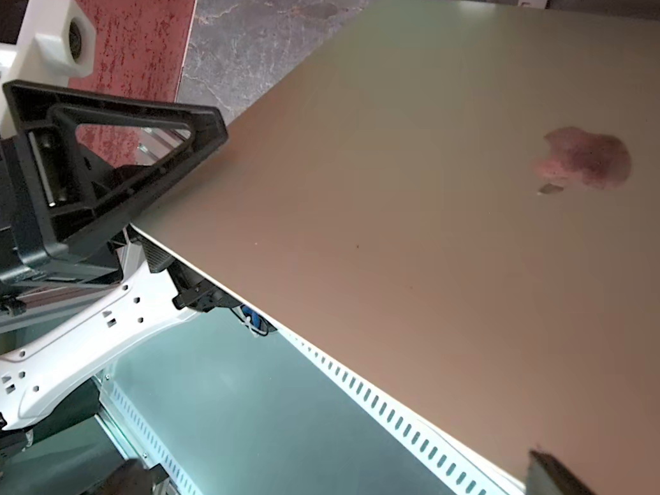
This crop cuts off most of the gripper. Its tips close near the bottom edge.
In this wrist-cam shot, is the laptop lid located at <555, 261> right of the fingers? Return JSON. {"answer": true}
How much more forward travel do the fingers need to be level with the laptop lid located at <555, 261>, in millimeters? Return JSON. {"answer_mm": 56}
